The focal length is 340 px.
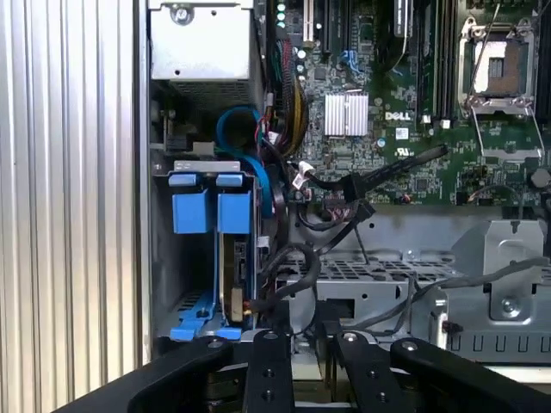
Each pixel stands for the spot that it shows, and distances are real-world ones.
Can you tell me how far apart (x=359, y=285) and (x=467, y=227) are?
169 millimetres

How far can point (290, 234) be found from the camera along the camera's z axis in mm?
374

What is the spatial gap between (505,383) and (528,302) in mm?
247

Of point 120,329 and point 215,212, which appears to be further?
point 120,329

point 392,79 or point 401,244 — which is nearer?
point 392,79

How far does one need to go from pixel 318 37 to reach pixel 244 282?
0.857 ft

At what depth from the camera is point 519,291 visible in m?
0.281

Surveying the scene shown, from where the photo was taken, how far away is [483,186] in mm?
353

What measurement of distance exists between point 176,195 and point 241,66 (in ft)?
0.302

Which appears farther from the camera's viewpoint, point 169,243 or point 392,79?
point 392,79

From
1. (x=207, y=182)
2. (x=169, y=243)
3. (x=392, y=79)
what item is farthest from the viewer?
(x=392, y=79)

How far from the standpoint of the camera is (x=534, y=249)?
276 mm

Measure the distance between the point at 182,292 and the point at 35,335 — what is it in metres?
0.234

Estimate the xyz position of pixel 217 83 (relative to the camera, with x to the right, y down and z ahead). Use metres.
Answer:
(-0.037, -0.081, 0.215)

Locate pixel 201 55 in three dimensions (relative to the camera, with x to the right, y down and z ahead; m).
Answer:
(-0.046, -0.096, 0.210)

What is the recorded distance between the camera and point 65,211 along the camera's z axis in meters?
0.385

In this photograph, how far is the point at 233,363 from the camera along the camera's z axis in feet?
0.360

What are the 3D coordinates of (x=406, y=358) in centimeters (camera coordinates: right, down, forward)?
(4.0, 4.6, 10.5)

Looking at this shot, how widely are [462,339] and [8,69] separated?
1.759 ft

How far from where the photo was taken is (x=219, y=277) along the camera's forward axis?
23.8 centimetres

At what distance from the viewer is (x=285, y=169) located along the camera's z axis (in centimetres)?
28.3

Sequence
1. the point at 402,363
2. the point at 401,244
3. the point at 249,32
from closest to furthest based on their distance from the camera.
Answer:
the point at 402,363 < the point at 249,32 < the point at 401,244

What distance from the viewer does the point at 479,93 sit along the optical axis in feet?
1.131
